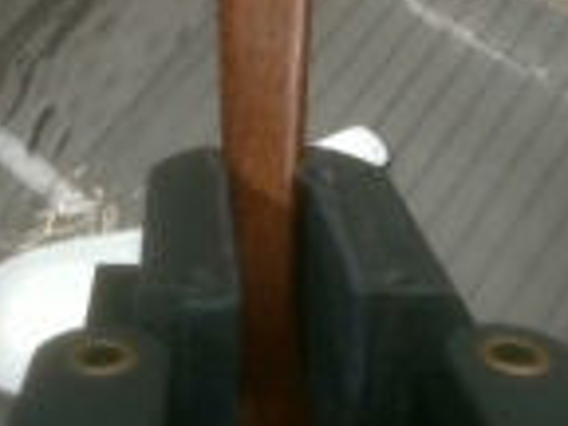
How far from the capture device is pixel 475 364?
70 millimetres

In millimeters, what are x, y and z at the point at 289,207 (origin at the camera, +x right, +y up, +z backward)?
(0, 1, -92)

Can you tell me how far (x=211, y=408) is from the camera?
0.073 m

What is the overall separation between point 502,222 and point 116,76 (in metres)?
0.129

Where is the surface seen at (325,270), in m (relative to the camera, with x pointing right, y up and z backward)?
(0.004, -0.005, -0.084)

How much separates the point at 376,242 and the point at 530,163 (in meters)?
0.202

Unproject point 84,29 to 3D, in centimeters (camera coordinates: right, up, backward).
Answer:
(-6.7, 6.2, -28.0)

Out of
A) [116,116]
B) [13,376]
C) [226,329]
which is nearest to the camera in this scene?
[226,329]

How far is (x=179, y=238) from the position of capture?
8.1 centimetres

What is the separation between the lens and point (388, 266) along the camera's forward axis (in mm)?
77

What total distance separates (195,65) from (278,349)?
7.91 inches

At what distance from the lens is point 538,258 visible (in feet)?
0.848

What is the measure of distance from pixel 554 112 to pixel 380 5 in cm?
6.6

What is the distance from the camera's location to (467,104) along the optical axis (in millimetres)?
278

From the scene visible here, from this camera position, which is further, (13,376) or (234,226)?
(13,376)

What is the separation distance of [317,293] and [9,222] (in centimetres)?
19.2

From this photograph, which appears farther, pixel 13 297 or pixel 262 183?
pixel 13 297

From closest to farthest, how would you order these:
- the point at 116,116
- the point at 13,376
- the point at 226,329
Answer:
the point at 226,329, the point at 13,376, the point at 116,116

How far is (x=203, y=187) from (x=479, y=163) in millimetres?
192

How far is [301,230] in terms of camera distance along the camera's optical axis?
0.304 feet

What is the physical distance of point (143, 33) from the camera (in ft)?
0.926

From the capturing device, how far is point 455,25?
0.951ft
